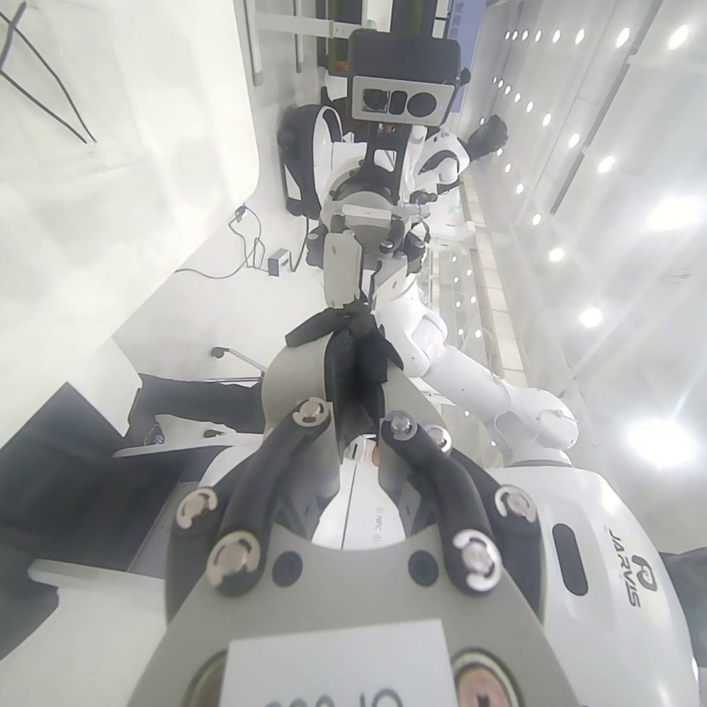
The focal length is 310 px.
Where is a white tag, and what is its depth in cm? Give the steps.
Position in the image: (389, 671)
Endpoints: (226, 669), (450, 669)
Apparent size = 450 - 226 = 224 px
Physical size ~ 3.3 cm
Depth = focal length * physical size / apparent size = 310 * 3.3 / 224 = 4.6 cm
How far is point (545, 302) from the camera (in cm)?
521.6
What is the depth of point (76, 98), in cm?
24.7
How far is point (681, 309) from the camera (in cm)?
344.3
